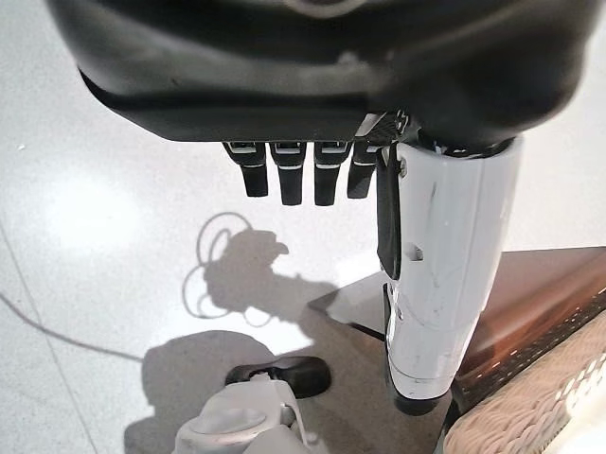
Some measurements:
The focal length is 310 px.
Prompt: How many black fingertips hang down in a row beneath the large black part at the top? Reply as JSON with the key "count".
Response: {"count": 4}

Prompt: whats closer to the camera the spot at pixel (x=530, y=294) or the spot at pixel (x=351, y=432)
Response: The spot at pixel (x=530, y=294) is the nearer one.

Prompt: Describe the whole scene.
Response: A black and white robot hand fills the top of the view, with black fingertips pointing down and a long white part on the right. Below it is a pale, shiny floor with dark shadows, a thin cable on the left, and a white and black robot part at the bottom. In the lower right corner are a glossy brown surface and a cream woven object.

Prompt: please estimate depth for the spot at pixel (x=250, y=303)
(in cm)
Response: The depth is 56.5 centimetres.

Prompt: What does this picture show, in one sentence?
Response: It shows a close view of a black and white robot hand above a light floor, with another white robot part below and a brown surface and woven item at the lower right.

